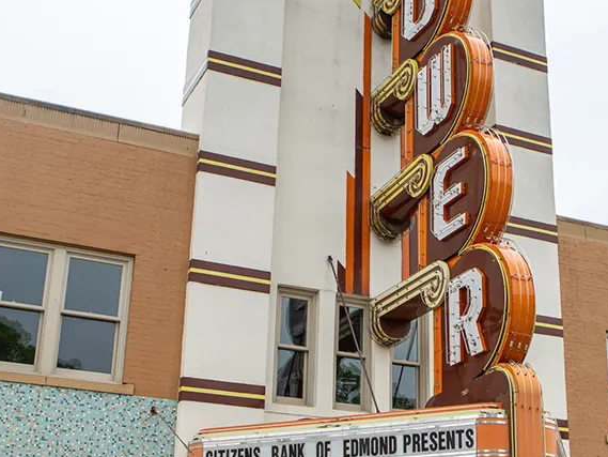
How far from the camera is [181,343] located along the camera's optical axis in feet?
49.3

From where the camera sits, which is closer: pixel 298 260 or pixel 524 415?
pixel 524 415

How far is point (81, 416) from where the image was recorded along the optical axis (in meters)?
14.1

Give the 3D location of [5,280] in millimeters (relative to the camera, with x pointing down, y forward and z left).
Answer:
(718, 14647, 4006)

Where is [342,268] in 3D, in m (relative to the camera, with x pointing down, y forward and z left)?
(0.63, 16.52, -0.62)

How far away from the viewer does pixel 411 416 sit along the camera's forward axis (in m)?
12.3

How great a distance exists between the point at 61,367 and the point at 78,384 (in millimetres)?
383

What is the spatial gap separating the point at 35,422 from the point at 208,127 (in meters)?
5.08

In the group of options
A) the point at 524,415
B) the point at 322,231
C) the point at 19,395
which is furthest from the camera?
the point at 322,231

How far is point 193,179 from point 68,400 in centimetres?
384

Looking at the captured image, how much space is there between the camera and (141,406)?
47.5 ft

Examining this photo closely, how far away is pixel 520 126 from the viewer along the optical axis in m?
18.8

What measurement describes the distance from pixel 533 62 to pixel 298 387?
805 centimetres

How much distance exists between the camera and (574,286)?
1865cm

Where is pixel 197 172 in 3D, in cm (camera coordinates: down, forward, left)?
(-83, 1597, 158)

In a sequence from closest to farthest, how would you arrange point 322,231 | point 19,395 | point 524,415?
1. point 524,415
2. point 19,395
3. point 322,231

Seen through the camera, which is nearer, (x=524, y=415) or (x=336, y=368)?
(x=524, y=415)

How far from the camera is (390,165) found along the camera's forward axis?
17661 mm

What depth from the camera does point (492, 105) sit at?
62.4 ft

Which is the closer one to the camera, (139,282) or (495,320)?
(495,320)

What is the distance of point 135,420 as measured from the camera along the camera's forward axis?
1436 cm

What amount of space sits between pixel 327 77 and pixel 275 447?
7002mm

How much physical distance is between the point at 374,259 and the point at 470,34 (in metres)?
3.95
